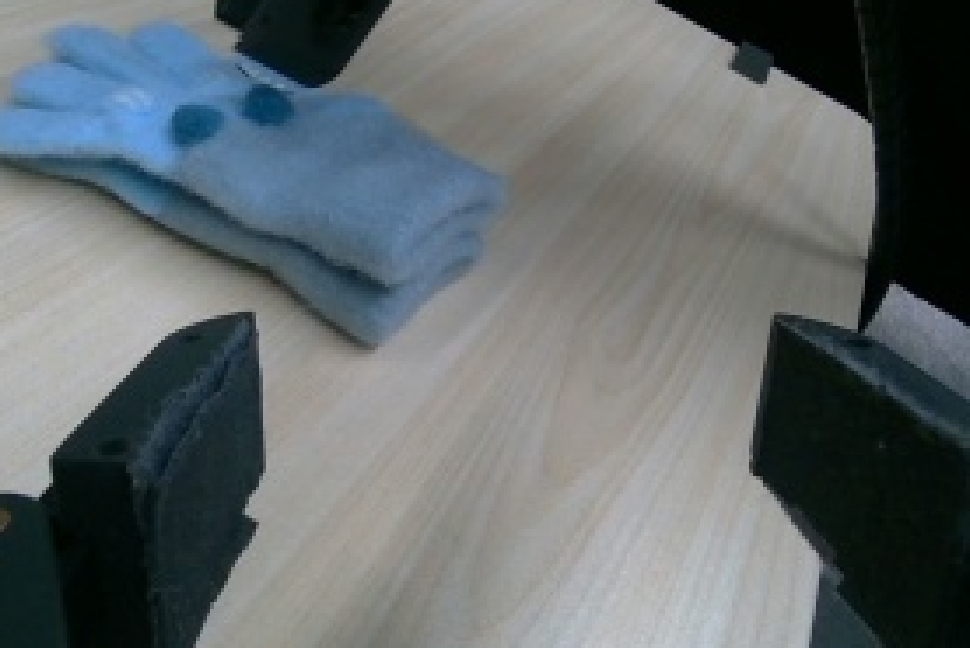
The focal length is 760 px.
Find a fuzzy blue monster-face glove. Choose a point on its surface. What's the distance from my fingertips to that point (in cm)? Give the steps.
Where the fingertips would meet: pixel (509, 366), depth ≈ 11.4 cm
Fuzzy blue monster-face glove: pixel (288, 176), depth ≈ 18.7 cm
Forward = object depth - fingertip depth = 18.7 - 11.4 = 7.3 cm
Right of the fingertips ≈ -4.8 cm
Down from the fingertips ≈ -4.2 cm
Distance = √(forward² + right² + down²) = √(7.3² + (-4.8)² + (-4.2)²) = 9.7 cm
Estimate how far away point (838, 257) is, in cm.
30.5
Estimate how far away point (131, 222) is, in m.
0.197
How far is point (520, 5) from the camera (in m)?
0.377
